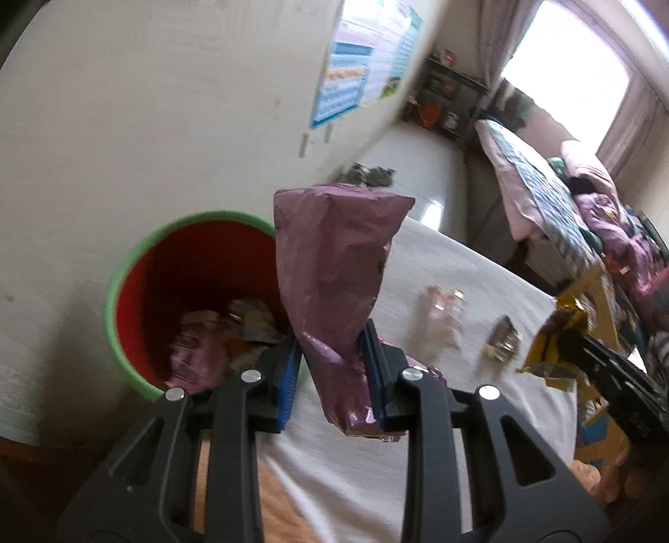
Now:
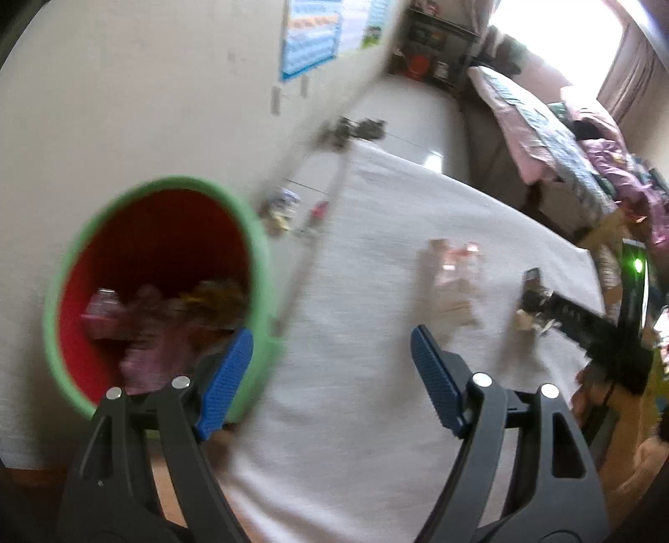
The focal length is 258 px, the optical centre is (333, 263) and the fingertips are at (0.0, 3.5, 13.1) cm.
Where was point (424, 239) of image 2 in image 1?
[423, 285]
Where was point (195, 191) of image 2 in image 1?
[239, 223]
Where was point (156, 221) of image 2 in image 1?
[204, 244]
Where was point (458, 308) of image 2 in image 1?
[444, 337]
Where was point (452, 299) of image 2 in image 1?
[440, 330]
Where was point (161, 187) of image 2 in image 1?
[209, 218]
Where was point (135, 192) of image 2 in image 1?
[190, 219]
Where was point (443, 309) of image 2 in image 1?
[434, 337]
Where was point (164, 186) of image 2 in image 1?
[212, 217]
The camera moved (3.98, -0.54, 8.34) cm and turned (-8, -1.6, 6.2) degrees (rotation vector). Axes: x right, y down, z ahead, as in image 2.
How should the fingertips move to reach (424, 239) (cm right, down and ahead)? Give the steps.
Same point in image 1: (423, 285)
Lens distortion: small
With the camera's turn undone = (423, 285) rotated by (8, 1.6, -6.2) degrees = (431, 239)
Disparity in x = 431 − 424 = 7 px, too small to triangulate
Depth by eye ≈ 26.5 cm
Right of the camera ≈ 9.8 cm
Down from the camera ≈ -2.6 cm
From the fingertips = (right, down, depth) − fingertips = (9.8, -2.6, 26.5) − (0.0, 3.5, 13.1) = (9.8, -6.1, 13.4) cm
Would closing now pinch that exact spot? no
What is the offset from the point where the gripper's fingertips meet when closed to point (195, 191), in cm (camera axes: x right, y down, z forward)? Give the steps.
Same point in image 1: (239, 223)
Lens distortion: too large to triangulate
Depth by eye ≈ 21.9 cm
Right of the camera ≈ -13.4 cm
Down from the camera ≈ -7.0 cm
From the fingertips = (right, down, depth) − fingertips = (-13.4, -7.0, 21.9) − (0.0, 3.5, 13.1) = (-13.4, -10.5, 8.8) cm
Would closing now pinch that exact spot? no
